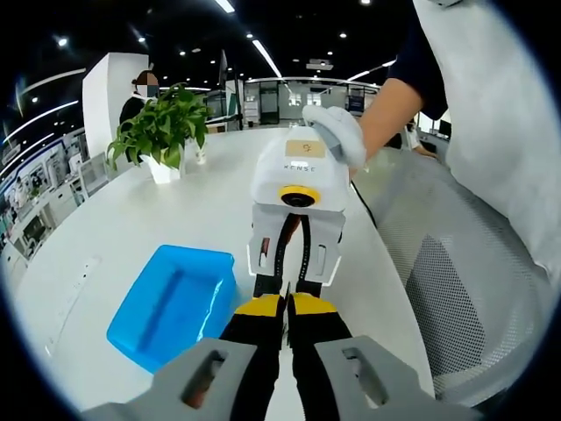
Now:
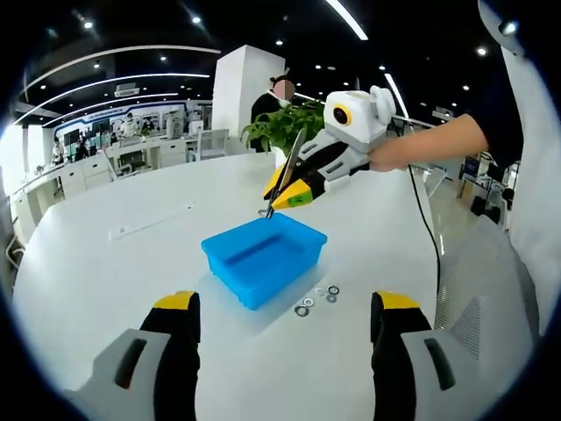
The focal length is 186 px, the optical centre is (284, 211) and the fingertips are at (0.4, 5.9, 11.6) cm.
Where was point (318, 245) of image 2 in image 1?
[228, 269]
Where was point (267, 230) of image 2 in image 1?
[164, 270]
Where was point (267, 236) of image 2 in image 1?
[167, 278]
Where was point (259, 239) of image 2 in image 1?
[160, 287]
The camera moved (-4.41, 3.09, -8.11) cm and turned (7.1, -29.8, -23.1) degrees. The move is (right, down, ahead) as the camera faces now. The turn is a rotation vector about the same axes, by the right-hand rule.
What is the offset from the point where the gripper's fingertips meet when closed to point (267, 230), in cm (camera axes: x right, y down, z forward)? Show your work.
In image 1: (164, 270)
Lens distortion: large, but it mostly cancels out here
Without the rotation = (164, 270) rotated by (-7.1, 29.8, 23.1) degrees = (256, 256)
Shift in y = 256 - 230 = 26 px
Pixels from centre = 256 - 211 = 45 px
Depth = (focal length × move down - pixels from centre × move ahead) / shift = (186 × 3.09 - 45 × (-8.11)) / 26 = (574.74 - (-364.95)) / 26 = 939.69 / 26 = 36.1 cm
Right of the camera = (x - centre x) × depth / focal length = (267 - 284) × 36.1 / 186 = -3.3 cm
Down from the camera = (y - centre y) × depth / focal length = (230 - 211) × 36.1 / 186 = 3.7 cm
From the fingertips = (right, down, depth) - fingertips = (-3.3, 3.7, 36.1) - (0.4, 5.9, 11.6) = (-3.7, -2.2, 24.5) cm
If I closed now, would that point be between the fingertips? no
